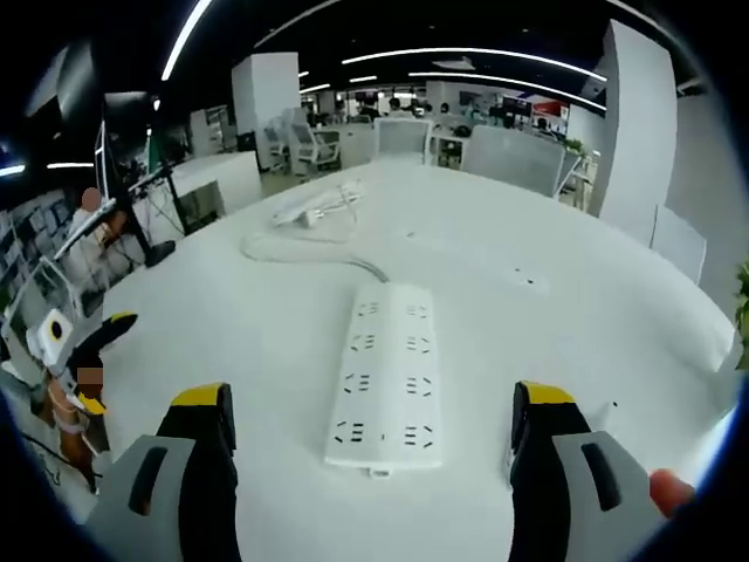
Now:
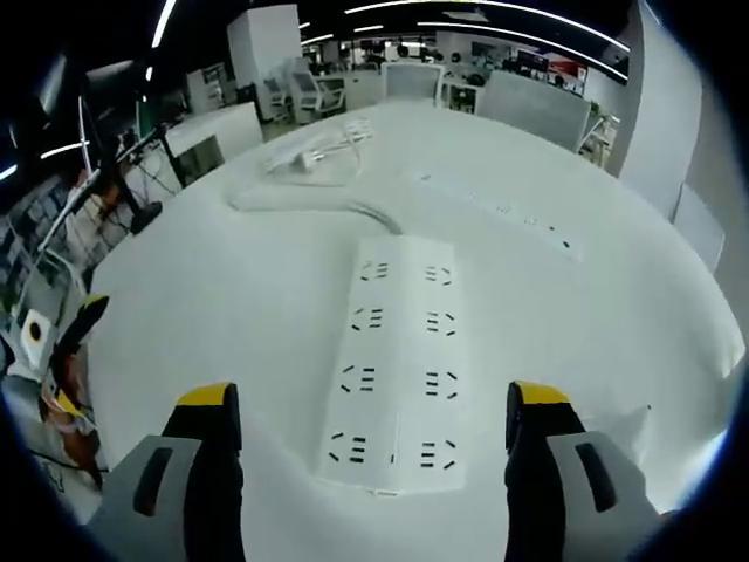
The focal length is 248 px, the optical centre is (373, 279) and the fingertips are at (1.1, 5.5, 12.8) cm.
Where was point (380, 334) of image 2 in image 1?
[373, 352]
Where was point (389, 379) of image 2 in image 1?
[379, 383]
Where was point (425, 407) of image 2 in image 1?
[407, 401]
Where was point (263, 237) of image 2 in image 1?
[275, 282]
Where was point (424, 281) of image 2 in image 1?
[406, 315]
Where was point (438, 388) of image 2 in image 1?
[416, 388]
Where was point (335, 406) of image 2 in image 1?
[339, 403]
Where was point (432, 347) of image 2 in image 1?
[411, 360]
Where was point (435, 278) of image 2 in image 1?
[415, 313]
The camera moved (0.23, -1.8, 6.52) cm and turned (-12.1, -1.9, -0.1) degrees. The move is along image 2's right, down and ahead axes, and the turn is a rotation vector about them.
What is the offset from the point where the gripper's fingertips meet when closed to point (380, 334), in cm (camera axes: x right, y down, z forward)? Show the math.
In image 1: (373, 352)
Lens distortion: small
Without the rotation = (373, 352) rotated by (12.1, 1.9, 0.1) degrees = (381, 298)
Disparity in y = 298 − 334 = -36 px
Pixels from centre = 298 − 279 = 19 px
Depth = (focal length × move down − pixels from centre × move ahead) ÷ disparity = (248 × (-1.8) − 19 × 6.52) ÷ (-36) = (-446.4 − 123.88) ÷ (-36) = -570.28 ÷ (-36) = 15.8 cm
Right of the camera = (x − centre x) × depth ÷ focal length = (380 − 373) × 15.8 ÷ 248 = 0.4 cm
Down from the camera = (y − centre y) × depth ÷ focal length = (334 − 279) × 15.8 ÷ 248 = 3.5 cm
Offset = (right, down, depth) − fingertips = (0.4, 3.5, 15.8) − (1.1, 5.5, 12.8) = (-0.7, -2.0, 3.0) cm
Between the fingers? no
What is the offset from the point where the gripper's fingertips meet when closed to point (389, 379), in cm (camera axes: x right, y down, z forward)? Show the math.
In image 1: (379, 383)
Lens distortion: small
Without the rotation = (379, 383) rotated by (12.1, 1.9, 0.1) degrees = (387, 326)
Disparity in y = 326 − 379 = -53 px
Pixels from centre = 326 − 279 = 47 px
Depth = (focal length × move down − pixels from centre × move ahead) ÷ disparity = (248 × (-1.8) − 47 × 6.52) ÷ (-53) = (-446.4 − 306.44) ÷ (-53) = -752.84 ÷ (-53) = 14.2 cm
Right of the camera ≈ 1.0 cm
Down from the camera ≈ 6.1 cm
Offset = (right, down, depth) − fingertips = (1.0, 6.1, 14.2) − (1.1, 5.5, 12.8) = (-0.1, 0.6, 1.4) cm
Between the fingers? maybe
